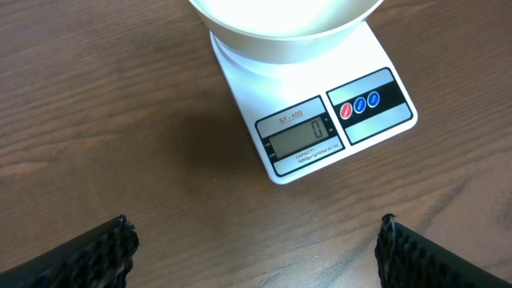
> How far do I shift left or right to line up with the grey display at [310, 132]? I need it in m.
That's 0.048 m to the right.
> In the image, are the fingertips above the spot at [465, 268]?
Yes.
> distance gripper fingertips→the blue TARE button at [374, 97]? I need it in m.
About 0.200 m.
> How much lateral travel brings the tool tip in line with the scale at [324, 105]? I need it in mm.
Probably 62 mm to the right.
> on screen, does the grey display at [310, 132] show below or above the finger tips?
The grey display at [310, 132] appears above the finger tips in the photo.
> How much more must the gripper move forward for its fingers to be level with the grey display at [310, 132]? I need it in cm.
The grey display at [310, 132]: 14.7 cm.
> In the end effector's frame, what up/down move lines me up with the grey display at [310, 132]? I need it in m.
You'd move 0.022 m down.
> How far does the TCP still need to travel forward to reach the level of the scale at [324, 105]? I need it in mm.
Still 162 mm.
